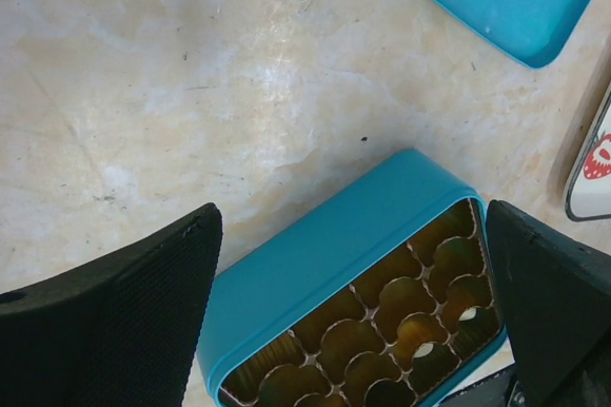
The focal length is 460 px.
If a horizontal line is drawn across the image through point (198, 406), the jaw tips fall above it.
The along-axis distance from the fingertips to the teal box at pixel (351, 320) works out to 1.8cm.
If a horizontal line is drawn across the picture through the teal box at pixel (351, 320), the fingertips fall above it.
